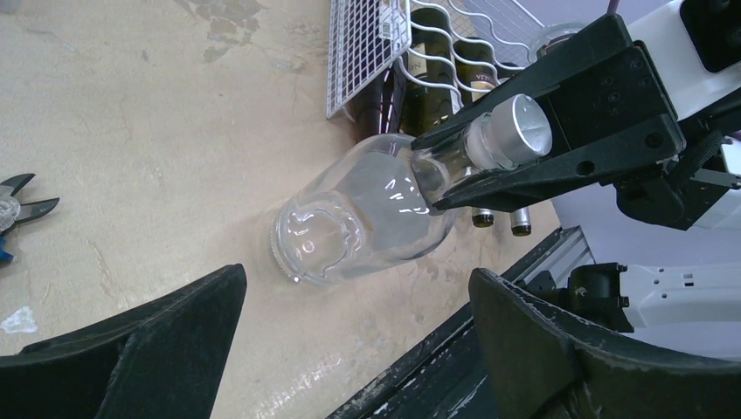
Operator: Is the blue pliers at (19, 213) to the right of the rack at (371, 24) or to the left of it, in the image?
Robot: Left.
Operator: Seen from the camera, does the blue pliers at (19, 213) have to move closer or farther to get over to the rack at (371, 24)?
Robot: Farther.
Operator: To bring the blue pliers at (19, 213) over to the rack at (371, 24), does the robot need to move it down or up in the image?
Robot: Up.
